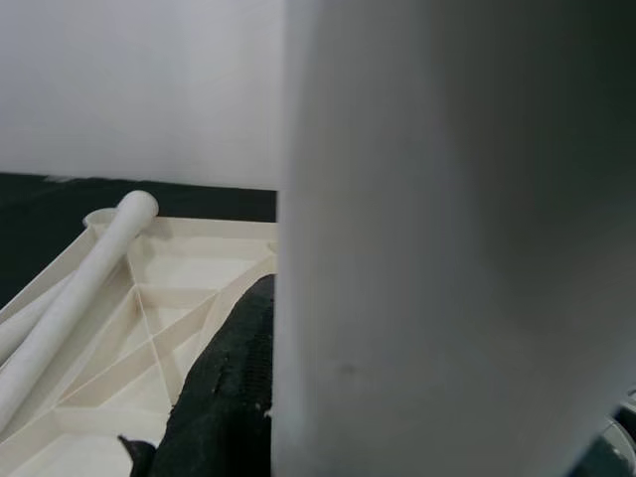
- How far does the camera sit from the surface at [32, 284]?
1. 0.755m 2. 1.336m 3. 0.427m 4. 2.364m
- 3.
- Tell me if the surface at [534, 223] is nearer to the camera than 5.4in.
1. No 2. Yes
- 2.
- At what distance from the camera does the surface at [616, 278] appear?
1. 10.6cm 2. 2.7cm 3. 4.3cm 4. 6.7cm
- 1.
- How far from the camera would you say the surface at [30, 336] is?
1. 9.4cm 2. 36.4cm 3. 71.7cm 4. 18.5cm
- 2.
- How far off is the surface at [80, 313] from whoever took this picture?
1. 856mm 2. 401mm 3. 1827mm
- 2.
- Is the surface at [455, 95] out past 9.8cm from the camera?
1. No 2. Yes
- 2.
